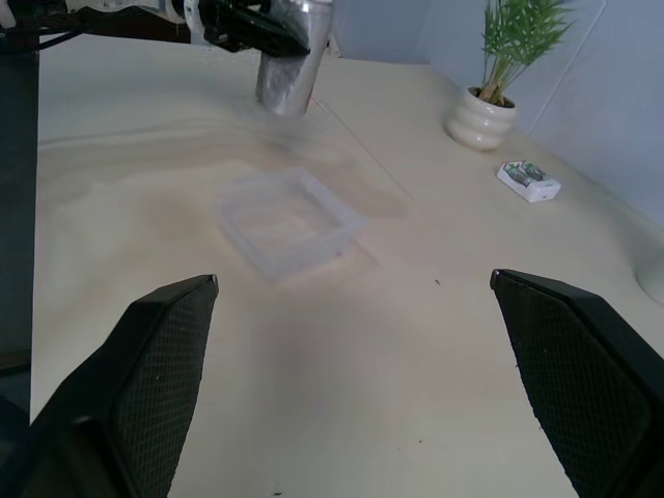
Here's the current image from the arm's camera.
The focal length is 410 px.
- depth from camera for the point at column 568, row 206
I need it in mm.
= 602
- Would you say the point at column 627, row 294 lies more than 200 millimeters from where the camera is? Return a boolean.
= true
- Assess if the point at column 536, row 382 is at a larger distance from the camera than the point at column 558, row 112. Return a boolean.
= false
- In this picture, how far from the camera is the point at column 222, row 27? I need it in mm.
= 344
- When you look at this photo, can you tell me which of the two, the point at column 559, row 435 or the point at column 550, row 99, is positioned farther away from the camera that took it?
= point at column 550, row 99
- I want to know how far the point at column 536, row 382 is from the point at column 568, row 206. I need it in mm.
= 613
